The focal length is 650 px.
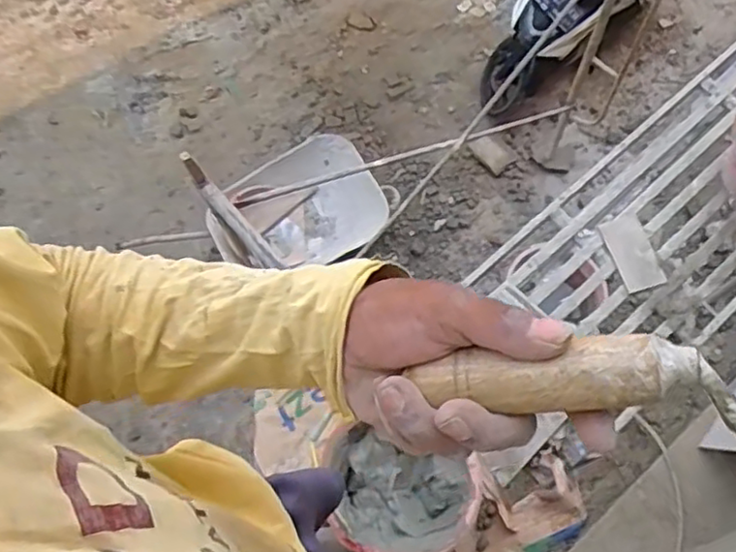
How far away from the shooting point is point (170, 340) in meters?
0.377

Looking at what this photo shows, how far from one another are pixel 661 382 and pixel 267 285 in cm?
20.4

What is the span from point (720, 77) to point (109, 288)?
1854 millimetres

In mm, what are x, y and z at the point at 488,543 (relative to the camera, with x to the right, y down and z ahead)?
(238, 528, 1274)

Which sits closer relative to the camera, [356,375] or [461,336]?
[461,336]

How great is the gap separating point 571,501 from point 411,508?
1.092 feet

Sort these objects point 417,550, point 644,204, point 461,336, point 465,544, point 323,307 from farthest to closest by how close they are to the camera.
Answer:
point 644,204, point 465,544, point 417,550, point 323,307, point 461,336

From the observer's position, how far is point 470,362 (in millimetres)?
300

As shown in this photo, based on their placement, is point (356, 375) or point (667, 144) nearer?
point (356, 375)

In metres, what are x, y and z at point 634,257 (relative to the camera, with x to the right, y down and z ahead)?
(0.639, -0.045, 1.525)

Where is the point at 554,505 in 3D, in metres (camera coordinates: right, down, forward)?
(0.373, 0.459, 1.285)

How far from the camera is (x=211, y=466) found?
53.6 cm

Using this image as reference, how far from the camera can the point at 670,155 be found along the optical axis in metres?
1.651

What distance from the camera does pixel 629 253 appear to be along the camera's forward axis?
1.532 m

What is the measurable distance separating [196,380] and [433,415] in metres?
0.156

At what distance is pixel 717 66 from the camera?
1.724m

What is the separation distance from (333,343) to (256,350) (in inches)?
1.96

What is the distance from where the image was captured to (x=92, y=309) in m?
0.381

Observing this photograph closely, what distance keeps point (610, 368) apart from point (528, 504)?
111.8cm

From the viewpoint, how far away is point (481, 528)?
128.8 cm

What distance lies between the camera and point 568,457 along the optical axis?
4.341 feet

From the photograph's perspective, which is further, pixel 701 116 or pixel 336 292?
pixel 701 116

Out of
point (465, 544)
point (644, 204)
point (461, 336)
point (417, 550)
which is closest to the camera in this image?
point (461, 336)
